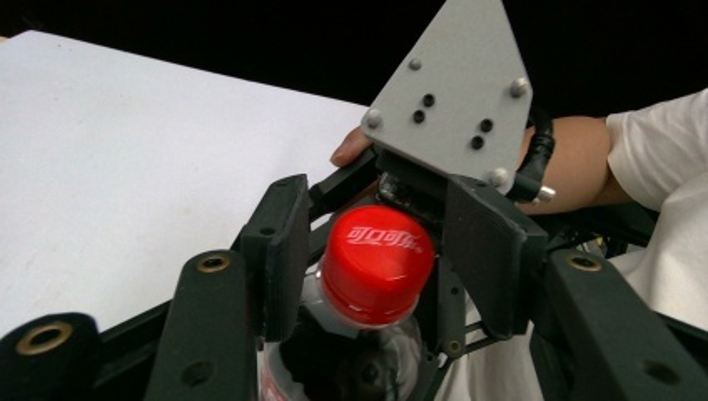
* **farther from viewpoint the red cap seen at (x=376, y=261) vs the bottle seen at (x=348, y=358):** The bottle
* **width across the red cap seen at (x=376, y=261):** 3 cm
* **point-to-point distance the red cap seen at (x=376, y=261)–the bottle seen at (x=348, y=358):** 5 cm
